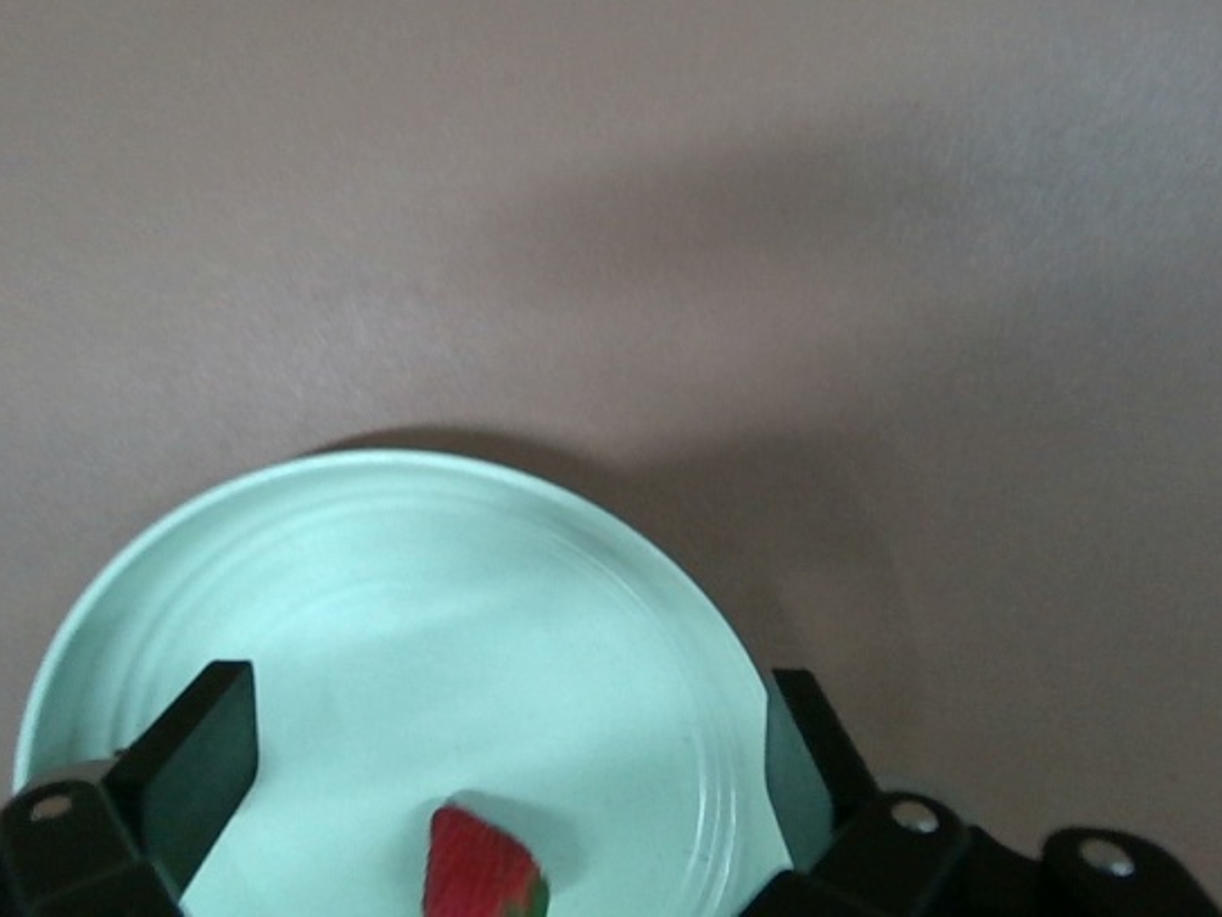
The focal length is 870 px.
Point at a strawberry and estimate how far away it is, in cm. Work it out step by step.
Position in the image: (485, 871)
Edges: (429, 860), (534, 860)
Size in the image = 534 - 429 = 105 px
Actual size ~ 2.8 cm
Depth = focal length * actual size / size in the image = 870 * 2.8 / 105 = 23.2 cm
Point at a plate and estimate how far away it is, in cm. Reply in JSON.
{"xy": [404, 581], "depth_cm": 23.2}
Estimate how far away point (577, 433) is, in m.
0.232
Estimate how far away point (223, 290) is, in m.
0.232
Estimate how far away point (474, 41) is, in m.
0.224
